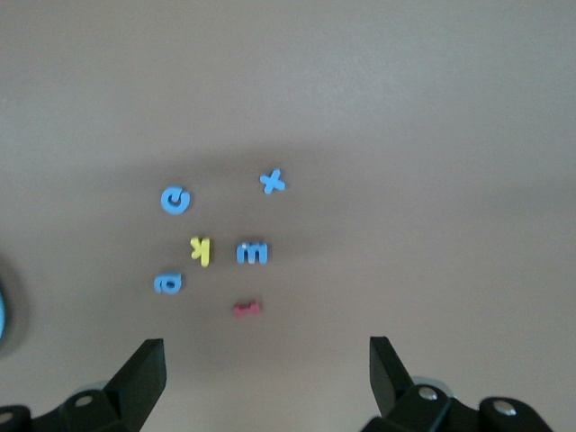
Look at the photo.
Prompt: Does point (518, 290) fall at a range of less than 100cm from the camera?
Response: Yes

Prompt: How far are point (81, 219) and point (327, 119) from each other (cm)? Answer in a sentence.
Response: Point (81, 219) and point (327, 119) sit about 31.8cm from each other.

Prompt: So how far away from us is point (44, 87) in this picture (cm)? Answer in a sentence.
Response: Point (44, 87) lies at roughly 38.2cm from the camera.

